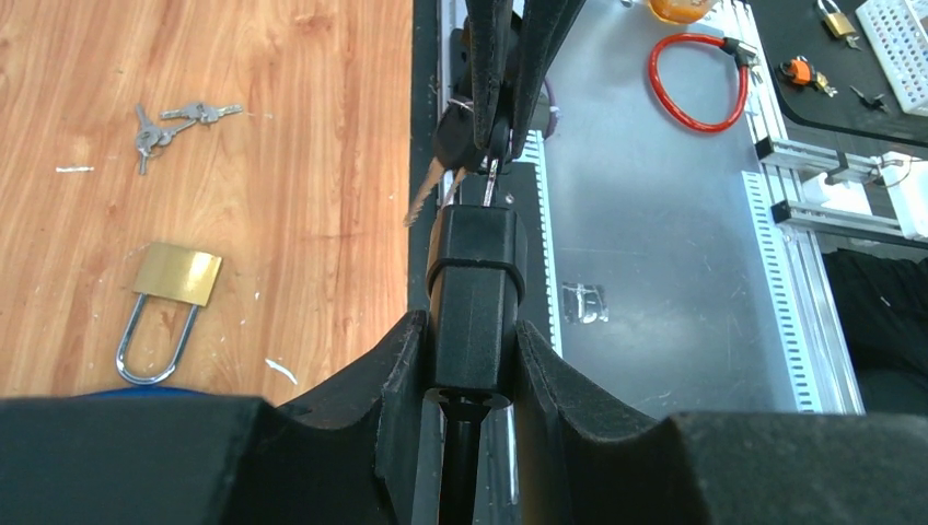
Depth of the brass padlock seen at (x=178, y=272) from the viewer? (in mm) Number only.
393

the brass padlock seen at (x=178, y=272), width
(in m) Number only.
0.048

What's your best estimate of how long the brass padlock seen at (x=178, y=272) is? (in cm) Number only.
11.4

